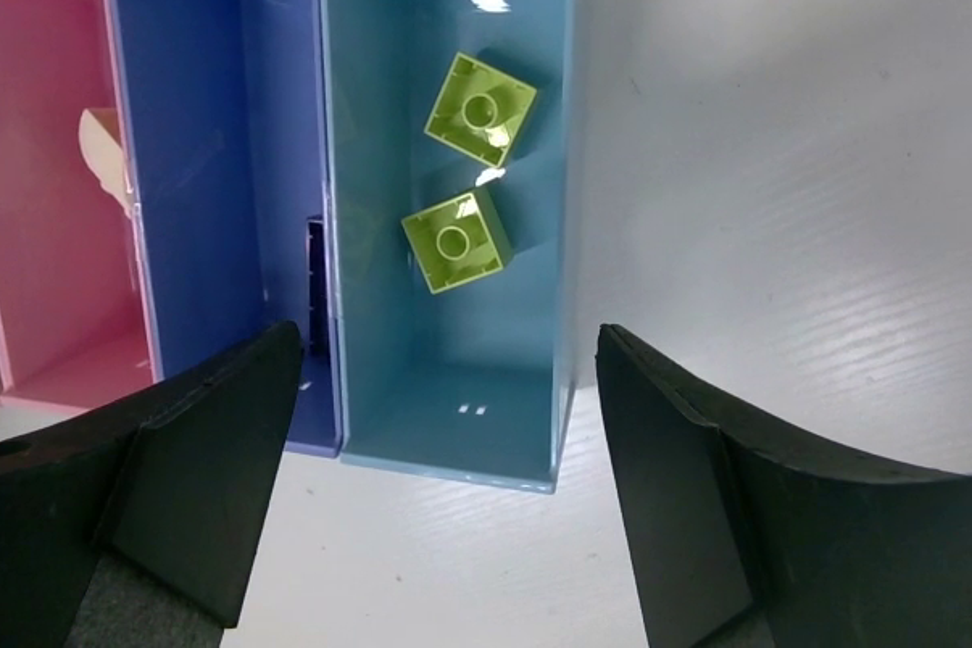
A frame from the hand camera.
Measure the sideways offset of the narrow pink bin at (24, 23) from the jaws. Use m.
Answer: left 0.172 meters
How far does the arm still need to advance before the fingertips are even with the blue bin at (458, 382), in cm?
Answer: 5.1 centimeters
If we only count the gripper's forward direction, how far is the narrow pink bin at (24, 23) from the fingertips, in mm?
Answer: 147 millimeters
